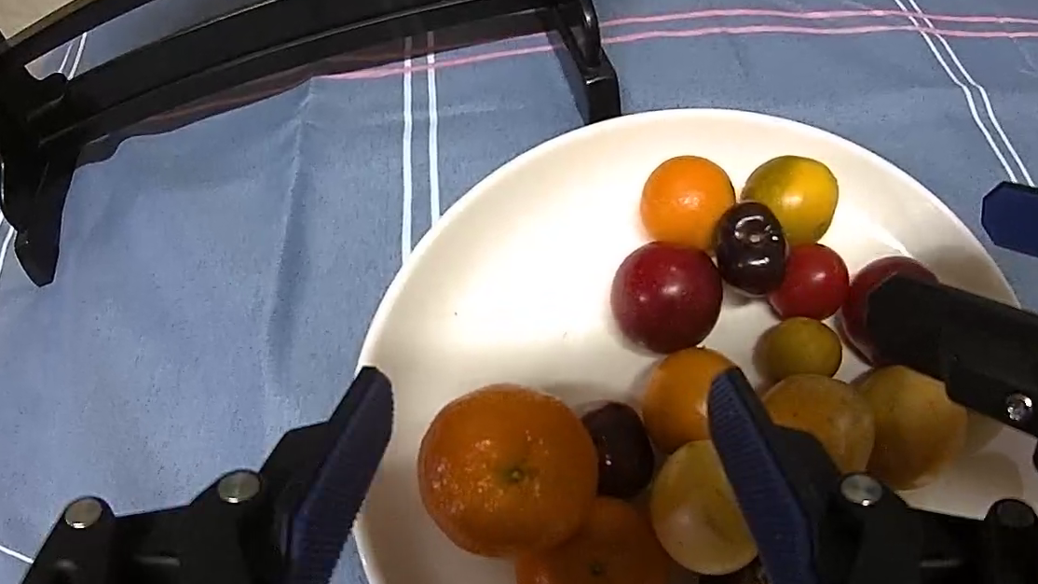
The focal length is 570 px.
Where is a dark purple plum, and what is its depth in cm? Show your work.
Pixel: (751, 236)
Endpoints: (740, 290), (761, 205)
Span in pixels = √((761 − 740)² + (290 − 205)²) = 88 px
Physical span ≈ 3.0 cm
Depth = focal length × physical span / span in pixels = 570 × 3.0 / 88 = 19.4 cm
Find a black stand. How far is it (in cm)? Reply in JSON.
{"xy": [325, 7], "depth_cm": 26.1}
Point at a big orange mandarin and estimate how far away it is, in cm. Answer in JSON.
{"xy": [509, 471], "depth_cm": 12.1}
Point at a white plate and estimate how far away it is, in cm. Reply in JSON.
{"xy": [493, 231], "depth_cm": 21.3}
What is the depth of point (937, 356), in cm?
8.3
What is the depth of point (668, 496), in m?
0.136
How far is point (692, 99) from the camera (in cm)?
27.3
